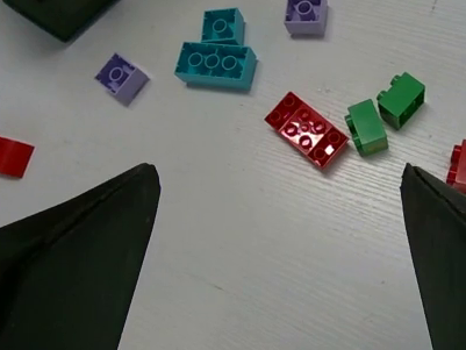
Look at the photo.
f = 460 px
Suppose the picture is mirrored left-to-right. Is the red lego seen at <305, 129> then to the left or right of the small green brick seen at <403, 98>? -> right
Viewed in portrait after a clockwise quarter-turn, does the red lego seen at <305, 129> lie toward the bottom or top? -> bottom
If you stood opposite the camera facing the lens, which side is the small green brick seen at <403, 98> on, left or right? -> left
